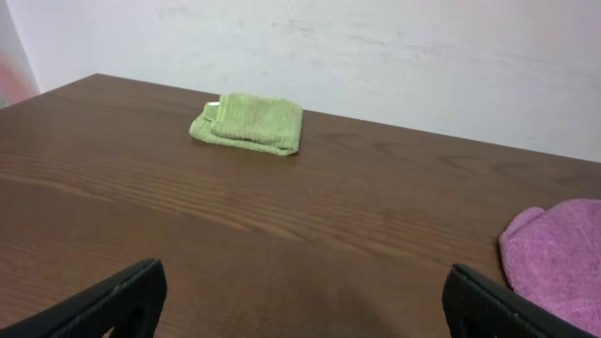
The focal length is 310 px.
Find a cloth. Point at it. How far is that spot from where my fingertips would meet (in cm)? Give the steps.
Where the fingertips would meet: at (300, 277), depth ≈ 9.5 cm
Cloth: at (254, 122), depth ≈ 48.2 cm
Forward = object depth - fingertip depth = 48.2 - 9.5 = 38.7 cm
Right of the fingertips ≈ -7.7 cm
Down from the fingertips ≈ -10.7 cm
Total distance = √(forward² + right² + down²) = √(38.7² + (-7.7)² + (-10.7)²) = 40.9 cm
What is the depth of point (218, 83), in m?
0.636
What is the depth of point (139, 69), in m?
0.645
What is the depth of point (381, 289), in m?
0.288
